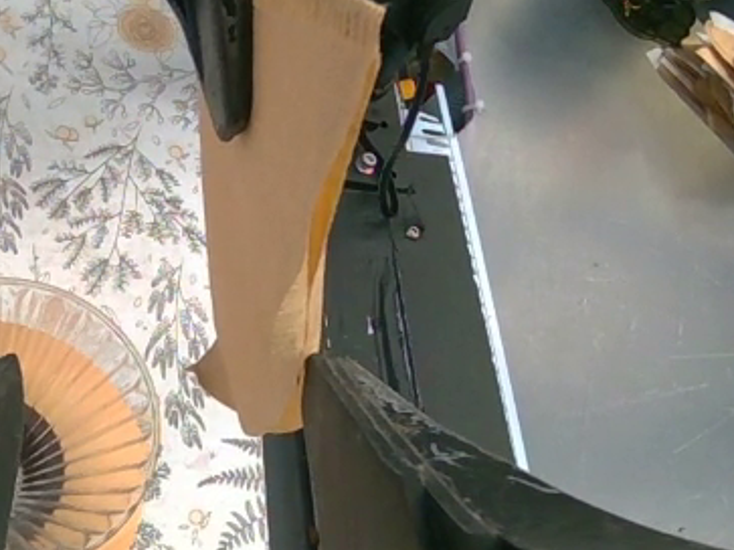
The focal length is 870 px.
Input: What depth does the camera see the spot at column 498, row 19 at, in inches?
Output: Approximately 28.7 in
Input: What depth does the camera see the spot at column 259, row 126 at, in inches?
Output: Approximately 6.9 in
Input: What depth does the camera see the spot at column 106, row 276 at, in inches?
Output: Approximately 18.1 in
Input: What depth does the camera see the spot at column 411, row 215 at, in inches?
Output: Approximately 22.9 in
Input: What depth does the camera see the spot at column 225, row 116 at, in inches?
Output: Approximately 6.7 in
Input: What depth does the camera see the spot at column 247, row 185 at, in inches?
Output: Approximately 7.4 in
